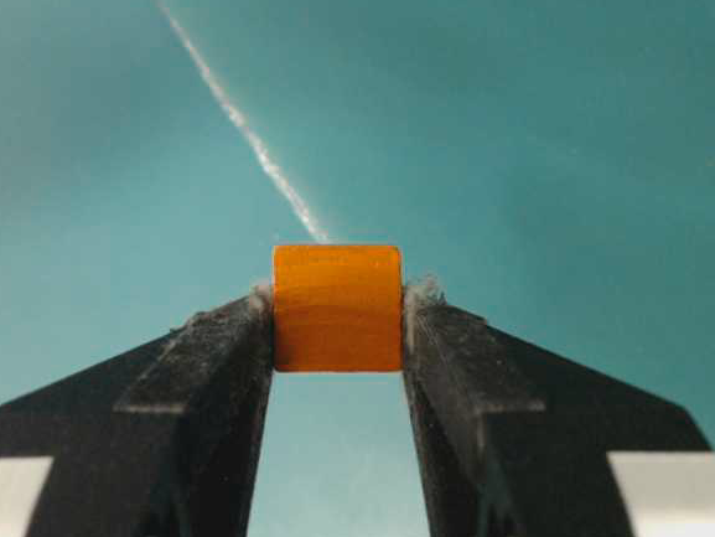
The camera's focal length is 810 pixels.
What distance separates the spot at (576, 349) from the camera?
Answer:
12.5 inches.
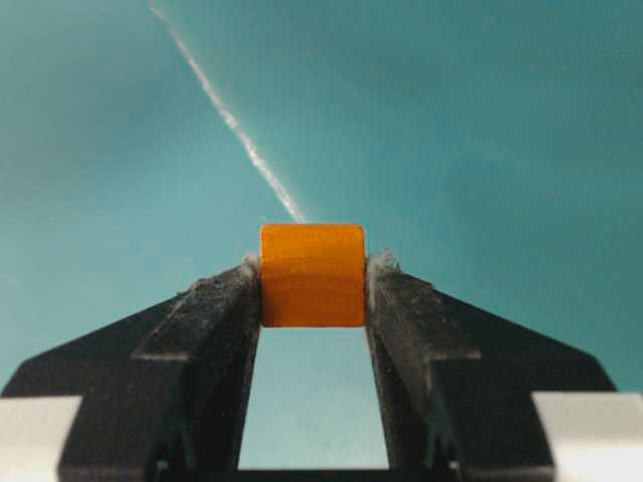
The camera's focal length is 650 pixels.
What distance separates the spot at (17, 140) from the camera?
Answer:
13.1 inches.
